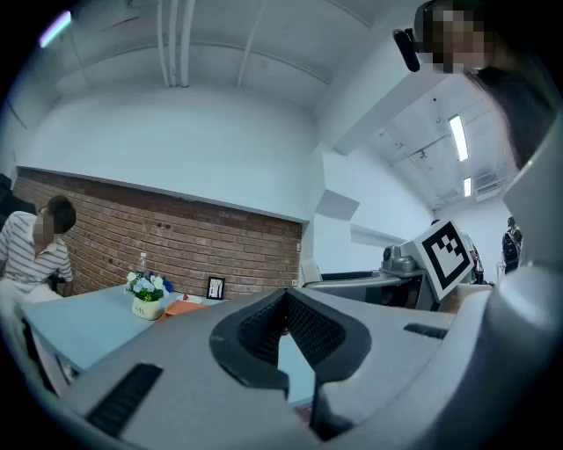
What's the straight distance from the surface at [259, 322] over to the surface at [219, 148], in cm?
122.3 cm

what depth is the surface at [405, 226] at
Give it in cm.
184.0 cm

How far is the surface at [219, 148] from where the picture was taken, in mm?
944 mm

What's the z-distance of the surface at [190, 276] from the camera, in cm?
78.1 cm

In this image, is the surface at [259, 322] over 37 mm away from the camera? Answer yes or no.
Yes

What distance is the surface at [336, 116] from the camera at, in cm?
113.9 cm

